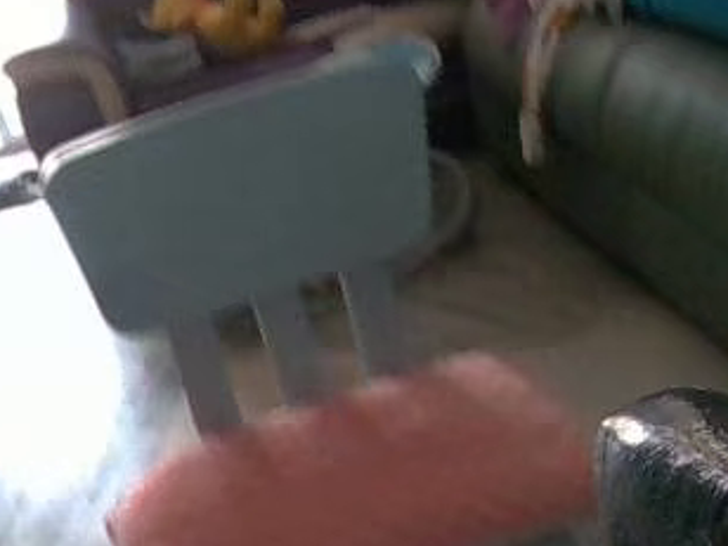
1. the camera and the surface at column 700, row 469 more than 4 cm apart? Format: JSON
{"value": true}
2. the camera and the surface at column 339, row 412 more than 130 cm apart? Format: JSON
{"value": false}
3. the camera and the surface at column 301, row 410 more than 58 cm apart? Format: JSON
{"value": true}
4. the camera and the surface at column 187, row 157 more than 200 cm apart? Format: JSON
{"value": false}
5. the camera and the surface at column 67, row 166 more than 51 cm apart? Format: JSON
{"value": true}
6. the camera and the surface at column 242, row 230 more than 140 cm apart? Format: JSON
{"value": false}
